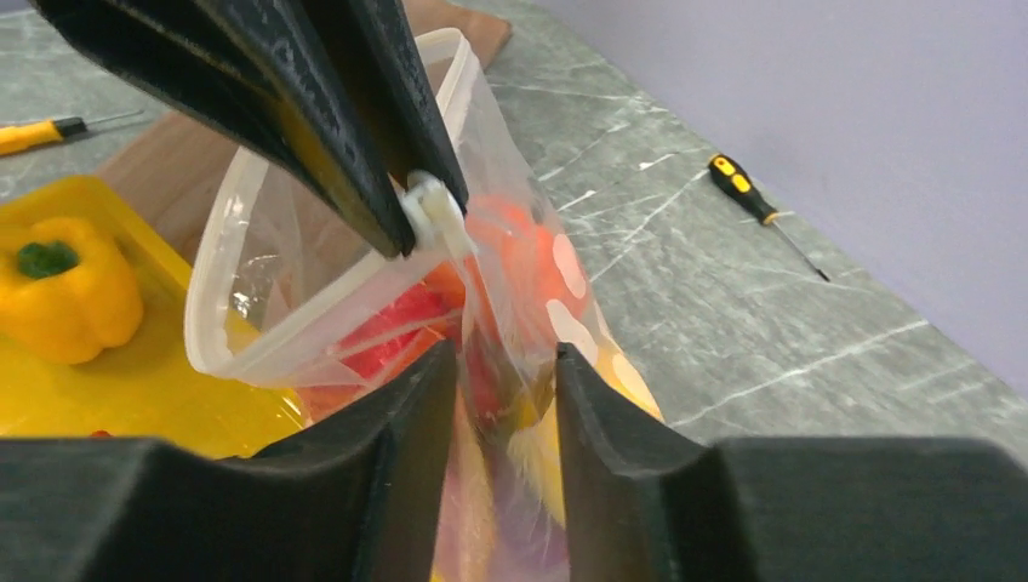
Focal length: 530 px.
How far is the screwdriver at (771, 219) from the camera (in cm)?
49.1
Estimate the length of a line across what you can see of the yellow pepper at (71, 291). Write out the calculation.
Real size ≈ 9.1 cm
Endpoints: (71, 217), (71, 364)
Size in pixels = 364 - 217 = 147 px
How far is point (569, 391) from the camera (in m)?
0.11
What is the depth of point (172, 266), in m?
0.33
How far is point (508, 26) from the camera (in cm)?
62.4
